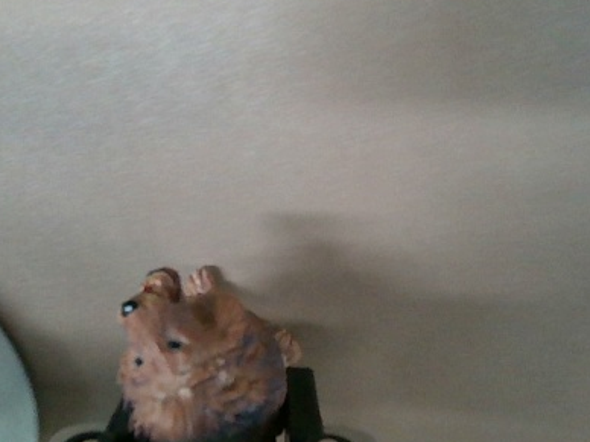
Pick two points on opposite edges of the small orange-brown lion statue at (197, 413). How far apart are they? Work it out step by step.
True size ≈ 3.1 cm
Endpoints: (131, 413), (279, 413)
Size in pixels = 279 - 131 = 148 px
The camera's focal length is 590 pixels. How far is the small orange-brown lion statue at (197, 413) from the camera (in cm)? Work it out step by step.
Distance from the camera = focal length * true size / size in pixels = 590 * 3.1 / 148 = 12.4 cm
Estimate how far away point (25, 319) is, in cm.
20.4
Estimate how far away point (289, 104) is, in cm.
16.6
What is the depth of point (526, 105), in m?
0.15
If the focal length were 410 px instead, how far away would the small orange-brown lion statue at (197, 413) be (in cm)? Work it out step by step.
Distance from the camera = focal length * true size / size in pixels = 410 * 3.1 / 148 = 8.6 cm
